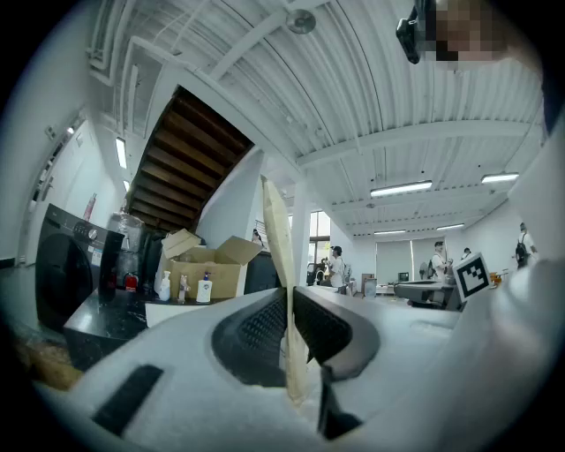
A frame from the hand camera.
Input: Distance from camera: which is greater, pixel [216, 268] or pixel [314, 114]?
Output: pixel [314, 114]
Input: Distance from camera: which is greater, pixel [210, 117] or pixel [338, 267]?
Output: pixel [338, 267]
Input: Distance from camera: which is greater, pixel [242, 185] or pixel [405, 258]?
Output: pixel [405, 258]
